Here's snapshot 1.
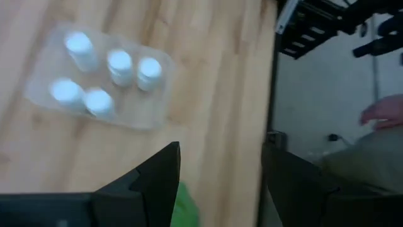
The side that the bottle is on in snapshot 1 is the left.
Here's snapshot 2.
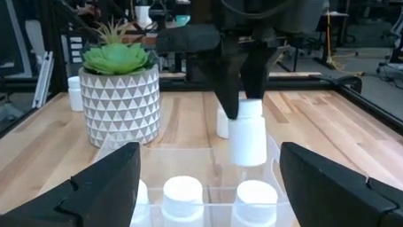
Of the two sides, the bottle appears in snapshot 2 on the left.
